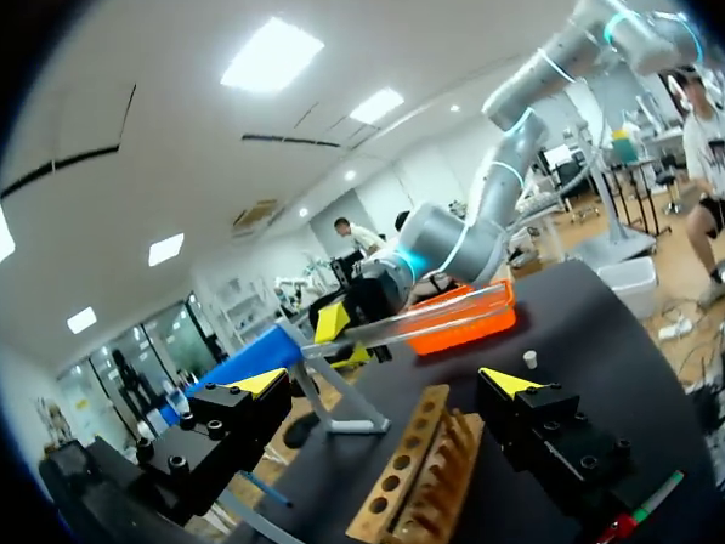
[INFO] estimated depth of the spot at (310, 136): 285.2 centimeters.
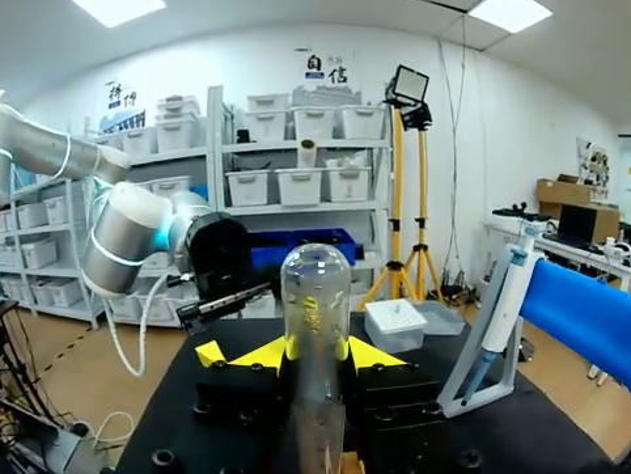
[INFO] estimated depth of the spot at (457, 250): 248.7 centimeters.
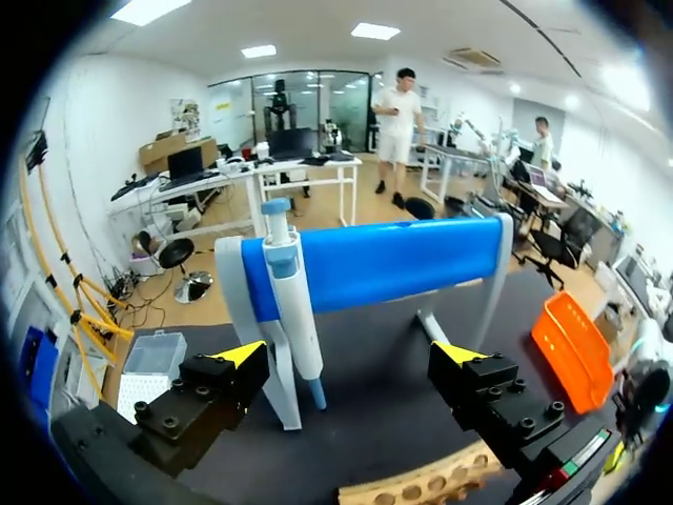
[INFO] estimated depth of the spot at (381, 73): 365.7 centimeters.
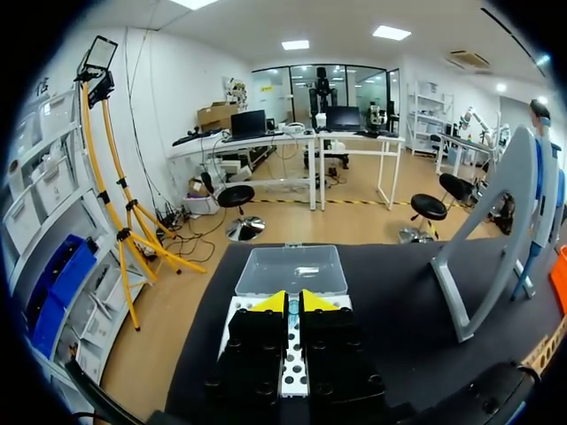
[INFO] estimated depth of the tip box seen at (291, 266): 28.5 centimeters.
